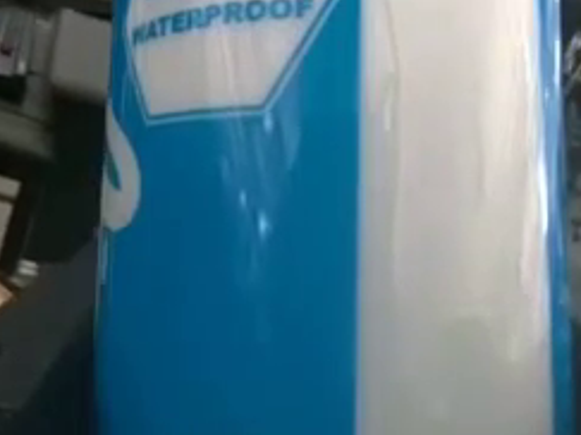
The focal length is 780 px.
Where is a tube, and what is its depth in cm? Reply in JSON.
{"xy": [331, 340], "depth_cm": 6.4}
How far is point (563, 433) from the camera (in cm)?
6.7
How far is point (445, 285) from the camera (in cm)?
6.5
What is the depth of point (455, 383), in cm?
6.4
